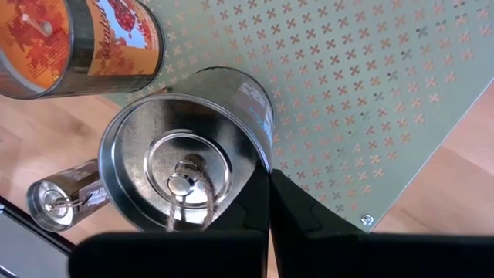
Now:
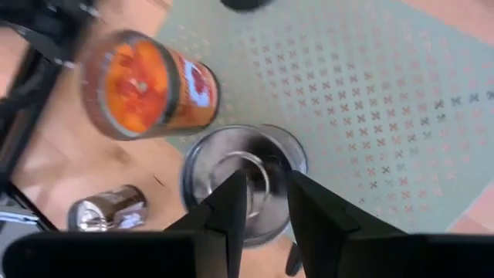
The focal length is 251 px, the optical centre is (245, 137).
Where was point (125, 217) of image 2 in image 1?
[91, 193]
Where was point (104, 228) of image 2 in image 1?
[71, 207]
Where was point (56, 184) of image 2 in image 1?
[15, 168]
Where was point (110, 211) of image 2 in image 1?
[74, 188]
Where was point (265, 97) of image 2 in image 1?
[216, 32]
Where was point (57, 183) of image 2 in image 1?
[15, 167]
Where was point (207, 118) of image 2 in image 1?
[151, 64]
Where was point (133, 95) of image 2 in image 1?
[37, 41]
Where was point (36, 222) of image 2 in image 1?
[3, 210]
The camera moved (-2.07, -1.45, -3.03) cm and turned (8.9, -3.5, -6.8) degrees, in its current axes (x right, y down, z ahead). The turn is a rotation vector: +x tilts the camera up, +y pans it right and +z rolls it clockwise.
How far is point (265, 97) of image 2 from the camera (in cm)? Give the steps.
In image 1: (216, 32)
Lens distortion: small
With the camera's turn undone = (216, 32) rotated by (-8.9, 3.5, 6.8) degrees = (242, 74)
Disparity in x = 242 - 265 = -23 px
Pixels from centre = 242 - 245 = -3 px
Depth = (focal length * move right - pixels from centre * move ahead) / disparity = (251 * (-2.07) - (-3) * (-3.03)) / (-23) = (-519.57 - 9.09) / (-23) = -528.66 / (-23) = 23.0 cm
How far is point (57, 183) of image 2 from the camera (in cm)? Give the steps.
In image 1: (15, 167)
Lens distortion: small
With the camera's turn undone = (15, 167) rotated by (-8.9, 3.5, 6.8) degrees = (33, 179)
Disparity in x = 33 - 57 = -24 px
Pixels from centre = 33 - 245 = -212 px
Depth = (focal length * move right - pixels from centre * move ahead) / disparity = (251 * (-2.07) - (-212) * (-3.03)) / (-24) = (-519.57 - 642.36) / (-24) = -1161.93 / (-24) = 48.4 cm
